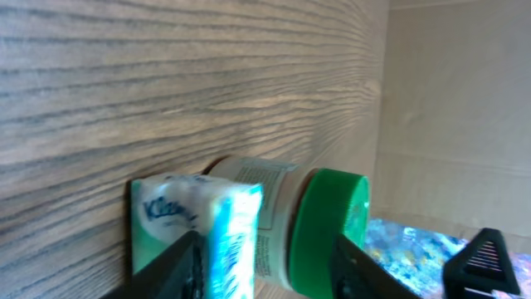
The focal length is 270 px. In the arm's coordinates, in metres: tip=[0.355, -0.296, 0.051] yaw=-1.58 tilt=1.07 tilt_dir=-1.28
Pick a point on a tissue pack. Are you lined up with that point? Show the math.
Tissue pack: pixel (207, 224)
Spot straight below the gripper: (242, 238)
Error right in the image ≈ -0.012 m
Error up in the image ≈ 0.010 m
Image right, in the arm's axes = (cos(yaw), sin(yaw)) = (cos(-1.58), sin(-1.58)) = (-0.009, -1.000)
Image up, in the arm's axes = (-sin(yaw), cos(yaw)) = (1.000, -0.009)
Move = error right * image right + error up * image up = -0.012 * (-0.009, -1.000) + 0.010 * (1.000, -0.009) = (0.010, 0.012) m
Goal = tip + move = (0.355, -0.296) + (0.010, 0.012) = (0.365, -0.284) m
Length of the move = sqrt(0.010^2 + 0.012^2) = 0.016 m
Lined up (within 0.02 m)? 0.016 < 0.02, so yes
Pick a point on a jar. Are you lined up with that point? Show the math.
Jar: pixel (319, 228)
Spot straight below the gripper: (242, 238)
Error right in the image ≈ 0.029 m
Error up in the image ≈ -0.004 m
Image right, in the arm's axes = (cos(yaw), sin(yaw)) = (cos(-1.58), sin(-1.58)) = (-0.009, -1.000)
Image up, in the arm's axes = (-sin(yaw), cos(yaw)) = (1.000, -0.009)
Move = error right * image right + error up * image up = 0.029 * (-0.009, -1.000) + (-0.004) * (1.000, -0.009) = (-0.004, -0.029) m
Goal = tip + move = (0.355, -0.296) + (-0.004, -0.029) = (0.351, -0.325) m
Length of the move = sqrt((-0.004)^2 + (-0.029)^2) = 0.029 m
Lined up (within 0.02 m)? 0.029 >= 0.02, so no
